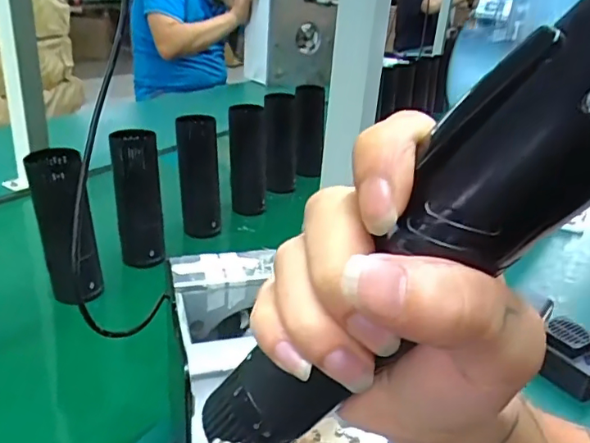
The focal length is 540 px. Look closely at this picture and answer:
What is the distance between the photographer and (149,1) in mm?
1933

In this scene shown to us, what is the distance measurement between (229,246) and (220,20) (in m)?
1.32

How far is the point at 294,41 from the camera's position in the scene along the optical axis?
203.4cm

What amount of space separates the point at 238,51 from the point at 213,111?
1.312 ft

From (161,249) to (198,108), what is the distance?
1.27m

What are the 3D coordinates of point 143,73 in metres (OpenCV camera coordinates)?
(-0.571, -0.558, 2.041)

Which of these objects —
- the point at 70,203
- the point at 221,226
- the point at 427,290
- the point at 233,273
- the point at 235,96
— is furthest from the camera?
the point at 235,96

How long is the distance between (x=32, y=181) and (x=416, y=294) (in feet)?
1.73

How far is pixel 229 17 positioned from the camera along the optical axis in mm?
1875

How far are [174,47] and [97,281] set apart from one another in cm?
169.6

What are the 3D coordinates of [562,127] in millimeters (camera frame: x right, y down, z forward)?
(63, -22, 128)

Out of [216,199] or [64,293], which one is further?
[216,199]

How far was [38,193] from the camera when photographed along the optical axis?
0.57 metres

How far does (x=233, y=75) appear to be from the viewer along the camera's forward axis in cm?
228.8

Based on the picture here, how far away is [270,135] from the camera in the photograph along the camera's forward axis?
0.91 metres

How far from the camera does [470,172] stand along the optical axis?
0.14m

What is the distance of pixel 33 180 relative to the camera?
0.56 metres

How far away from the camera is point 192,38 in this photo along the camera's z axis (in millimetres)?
2098

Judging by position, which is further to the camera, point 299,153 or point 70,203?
point 299,153

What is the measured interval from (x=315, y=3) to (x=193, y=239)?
4.193 feet

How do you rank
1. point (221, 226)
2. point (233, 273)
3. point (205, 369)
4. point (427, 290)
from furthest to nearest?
1. point (221, 226)
2. point (233, 273)
3. point (205, 369)
4. point (427, 290)

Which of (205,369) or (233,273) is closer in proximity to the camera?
(205,369)

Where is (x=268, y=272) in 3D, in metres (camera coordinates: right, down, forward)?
(-0.019, 0.037, 0.392)
